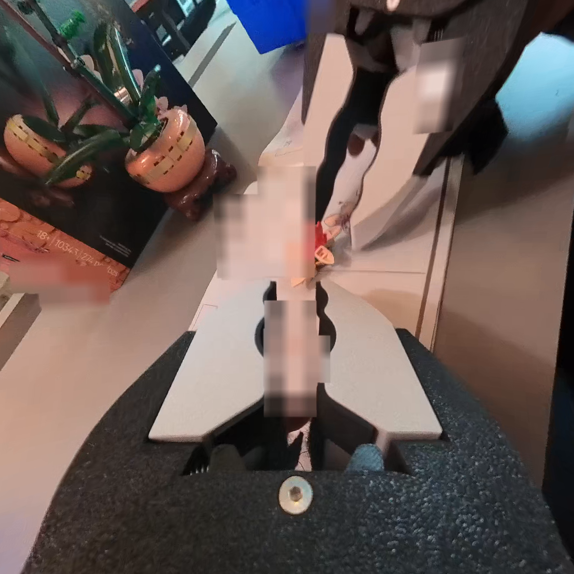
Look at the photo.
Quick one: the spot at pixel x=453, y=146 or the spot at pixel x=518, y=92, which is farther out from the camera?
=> spot at pixel x=518, y=92
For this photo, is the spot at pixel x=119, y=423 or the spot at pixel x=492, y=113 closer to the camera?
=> spot at pixel x=119, y=423
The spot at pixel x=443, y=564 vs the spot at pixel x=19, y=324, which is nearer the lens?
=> spot at pixel x=443, y=564
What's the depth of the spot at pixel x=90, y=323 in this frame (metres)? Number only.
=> 0.323
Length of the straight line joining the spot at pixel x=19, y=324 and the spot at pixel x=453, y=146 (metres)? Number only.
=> 0.599
